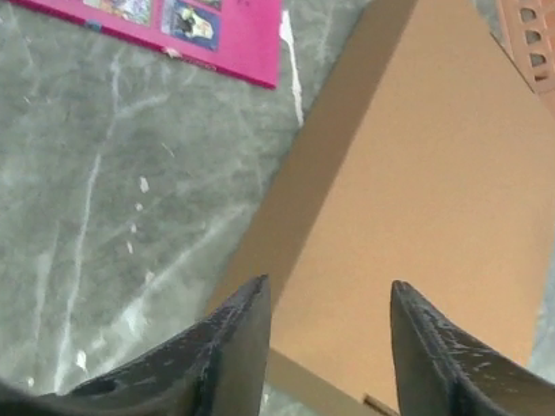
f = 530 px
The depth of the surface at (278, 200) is 27.2 cm.
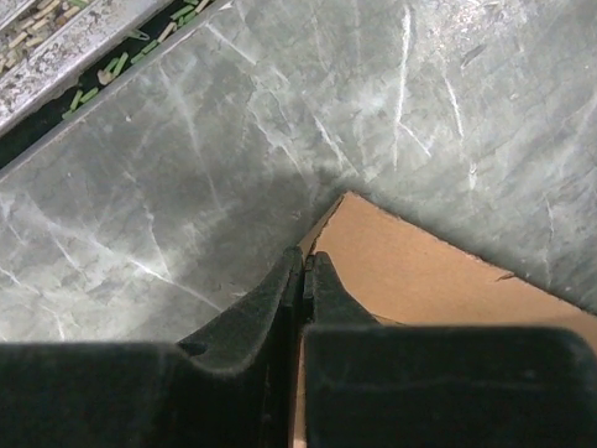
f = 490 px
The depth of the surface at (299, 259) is 13.6 cm.
